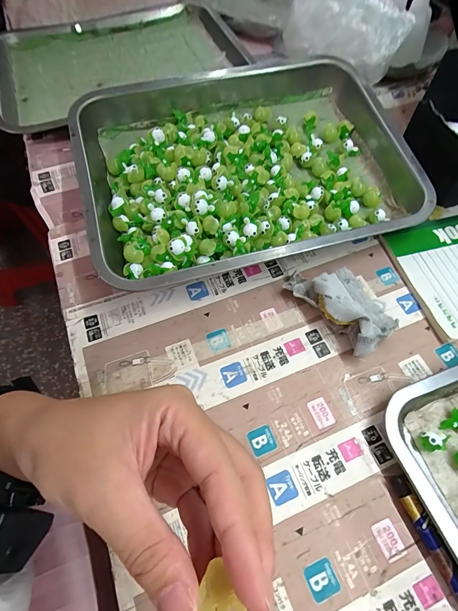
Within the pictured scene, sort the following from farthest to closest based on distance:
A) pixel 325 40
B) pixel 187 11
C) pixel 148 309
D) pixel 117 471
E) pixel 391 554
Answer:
1. pixel 187 11
2. pixel 325 40
3. pixel 148 309
4. pixel 391 554
5. pixel 117 471

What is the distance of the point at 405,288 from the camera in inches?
12.76

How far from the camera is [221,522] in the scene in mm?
107

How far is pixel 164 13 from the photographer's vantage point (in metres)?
0.670

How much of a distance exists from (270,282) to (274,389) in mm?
113

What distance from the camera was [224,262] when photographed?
287mm

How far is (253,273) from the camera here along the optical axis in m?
0.333

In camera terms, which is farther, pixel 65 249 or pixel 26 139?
pixel 26 139

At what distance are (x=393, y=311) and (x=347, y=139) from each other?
9.17 inches

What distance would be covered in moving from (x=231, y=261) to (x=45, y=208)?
0.866ft

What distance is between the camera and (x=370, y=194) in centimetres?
36.8

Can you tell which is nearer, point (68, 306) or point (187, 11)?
point (68, 306)

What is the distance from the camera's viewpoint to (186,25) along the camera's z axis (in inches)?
24.89

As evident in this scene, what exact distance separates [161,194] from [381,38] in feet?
1.131

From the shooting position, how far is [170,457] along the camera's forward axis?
0.500ft

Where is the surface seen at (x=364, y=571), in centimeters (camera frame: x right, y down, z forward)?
(9.3, 18.2, 20.6)

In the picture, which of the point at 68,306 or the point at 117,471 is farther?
the point at 68,306

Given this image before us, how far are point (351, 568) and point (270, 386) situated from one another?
5.36 inches

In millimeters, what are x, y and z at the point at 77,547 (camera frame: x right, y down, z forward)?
(-122, 195, 246)

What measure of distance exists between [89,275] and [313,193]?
265 millimetres

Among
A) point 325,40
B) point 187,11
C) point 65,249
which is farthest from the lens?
point 187,11

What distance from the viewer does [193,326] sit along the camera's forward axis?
30.0 cm

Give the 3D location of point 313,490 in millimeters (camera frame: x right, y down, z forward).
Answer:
(64, 140, 230)
